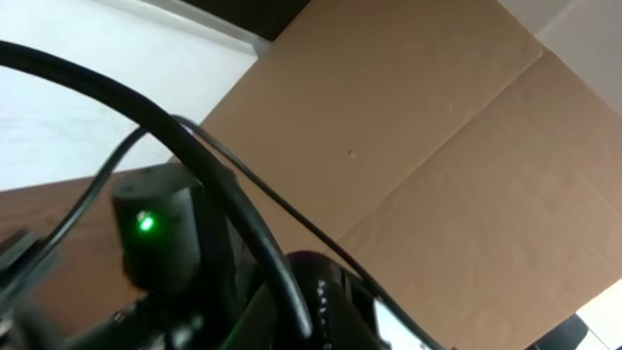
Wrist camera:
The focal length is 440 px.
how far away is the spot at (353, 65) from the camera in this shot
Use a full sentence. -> From the lens, the spot at (353, 65) is about 0.920 metres away.
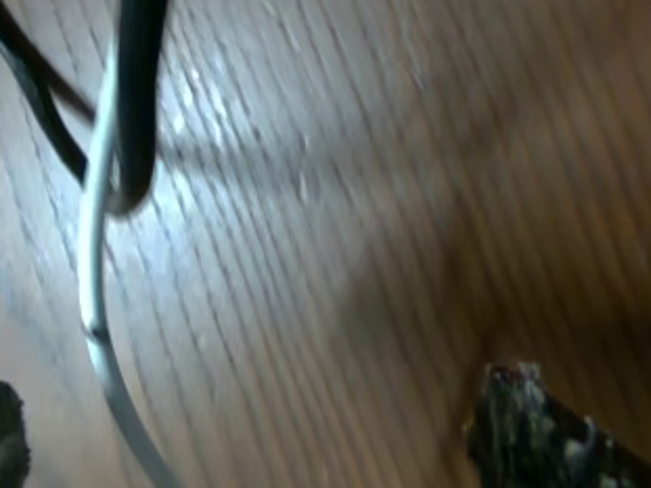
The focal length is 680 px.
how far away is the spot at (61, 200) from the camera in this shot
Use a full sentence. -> From the lens, the spot at (61, 200) is about 0.155 metres away.
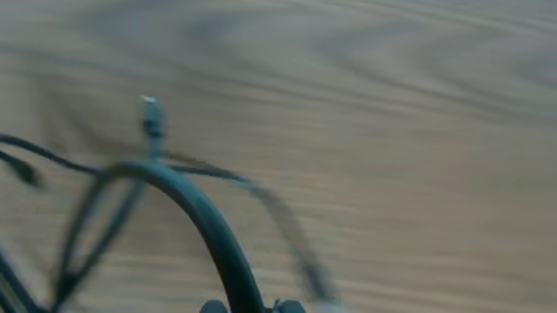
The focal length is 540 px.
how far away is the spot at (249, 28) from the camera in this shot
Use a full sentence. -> From the lens, the spot at (249, 28) is about 0.454 metres away.
